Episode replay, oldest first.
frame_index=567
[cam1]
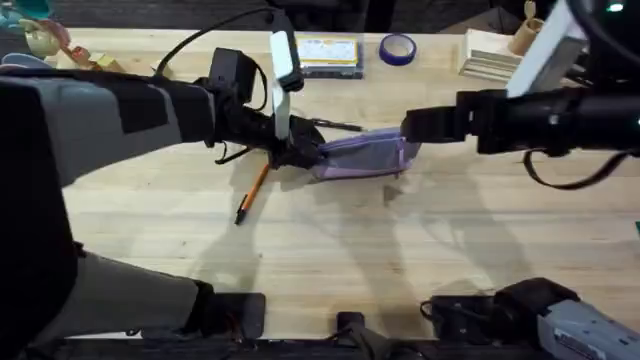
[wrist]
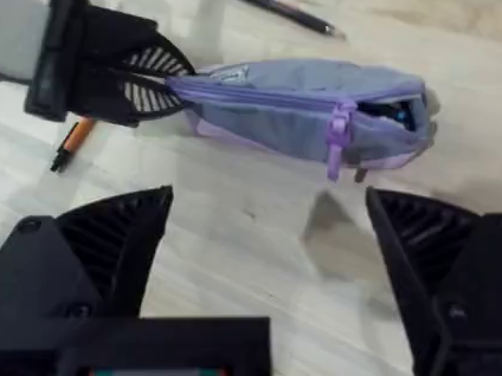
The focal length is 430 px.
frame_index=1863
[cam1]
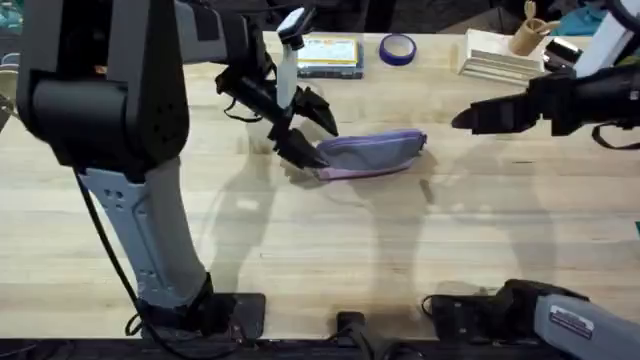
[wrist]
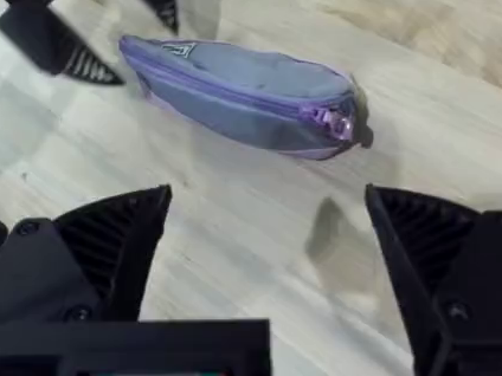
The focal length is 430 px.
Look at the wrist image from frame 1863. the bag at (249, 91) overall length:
21.0 centimetres.
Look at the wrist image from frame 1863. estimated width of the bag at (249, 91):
7.8 centimetres.
